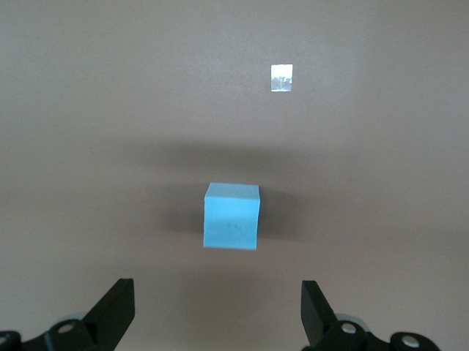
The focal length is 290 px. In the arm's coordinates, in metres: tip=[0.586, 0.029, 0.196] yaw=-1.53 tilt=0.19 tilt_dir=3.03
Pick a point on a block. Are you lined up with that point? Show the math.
Block: at (231, 217)
Spot straight below the gripper: (230, 202)
Error right in the image ~ 0.000 m
Error up in the image ~ -0.017 m
Image right, in the arm's axes = (cos(yaw), sin(yaw)) = (cos(-1.53), sin(-1.53)) = (0.041, -0.999)
Image up, in the arm's axes = (-sin(yaw), cos(yaw)) = (0.999, 0.041)
Move = error right * image right + error up * image up = 0.000 * (0.041, -0.999) + (-0.017) * (0.999, 0.041) = (-0.017, -0.001) m
Target = tip + move = (0.586, 0.029) + (-0.017, -0.001) = (0.569, 0.028) m
Distance to move = sqrt((-0.017)**2 + (-0.001)**2) = 0.017 m
Lined up (within 0.02 m)? 0.017 < 0.02, so yes
